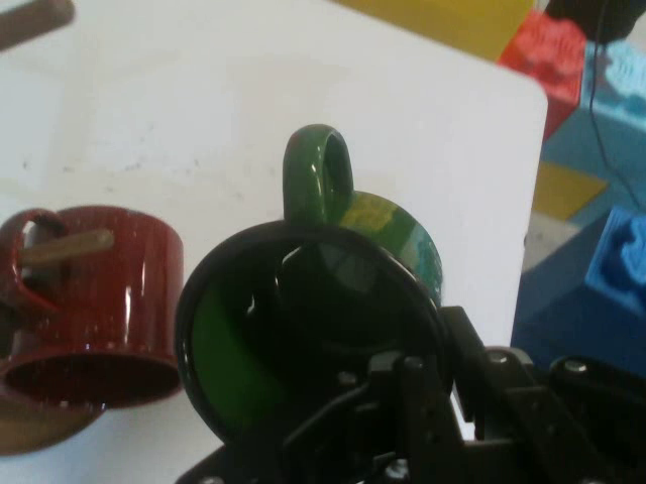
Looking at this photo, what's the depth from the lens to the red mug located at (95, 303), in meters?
0.303 m

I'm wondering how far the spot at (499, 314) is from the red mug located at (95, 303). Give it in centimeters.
32.5 cm

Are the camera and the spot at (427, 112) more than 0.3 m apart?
yes

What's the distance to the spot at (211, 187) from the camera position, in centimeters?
50.4 cm

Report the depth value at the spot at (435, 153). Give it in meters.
0.570 m

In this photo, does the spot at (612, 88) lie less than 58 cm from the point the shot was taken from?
no

